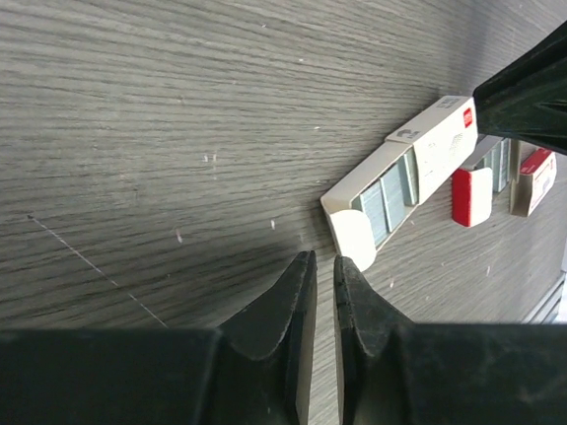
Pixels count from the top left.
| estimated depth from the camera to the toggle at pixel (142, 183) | no toggle in view |
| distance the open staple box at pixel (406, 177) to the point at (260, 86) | 3 inches |
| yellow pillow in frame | 0 |
